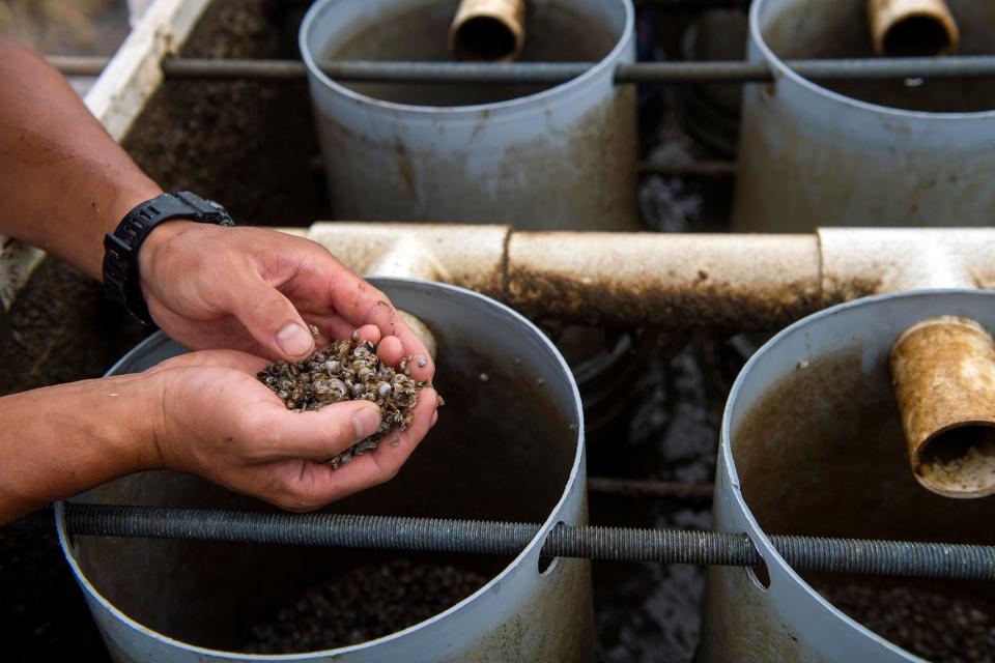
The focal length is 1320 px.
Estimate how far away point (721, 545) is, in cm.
61.4
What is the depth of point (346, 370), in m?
0.688
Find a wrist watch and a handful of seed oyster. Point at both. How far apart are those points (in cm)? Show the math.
Wrist watch: pixel (137, 235), depth ≈ 71.7 cm
Handful of seed oyster: pixel (347, 385), depth ≈ 68.1 cm
Difference in the image plane ≈ 14.3 cm
Depth difference = 71.7 − 68.1 = 3.6 cm
Total distance = √(difference in the image plane² + depth difference²) = √(14.3² + 3.6²) = 14.7 cm
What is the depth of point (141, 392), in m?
0.634
